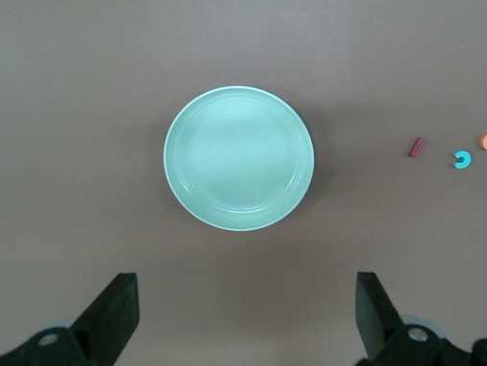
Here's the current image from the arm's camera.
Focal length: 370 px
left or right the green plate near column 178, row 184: Left
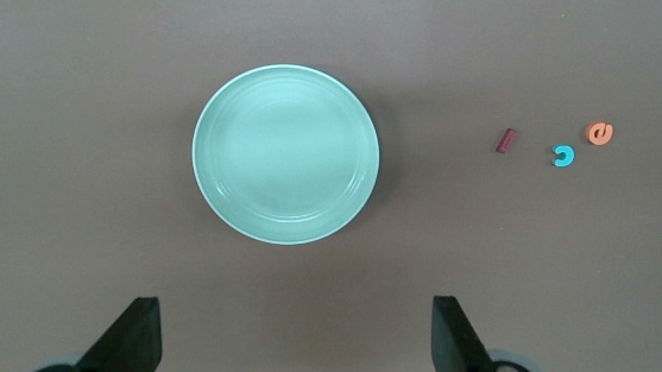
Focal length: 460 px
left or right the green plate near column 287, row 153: Left
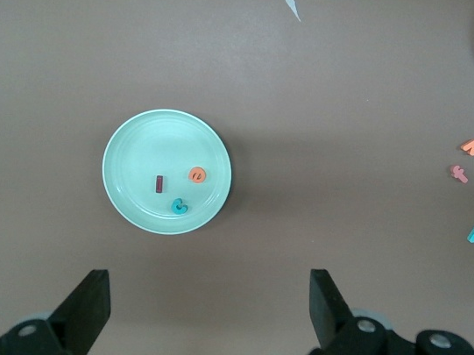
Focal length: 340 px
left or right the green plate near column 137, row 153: Left
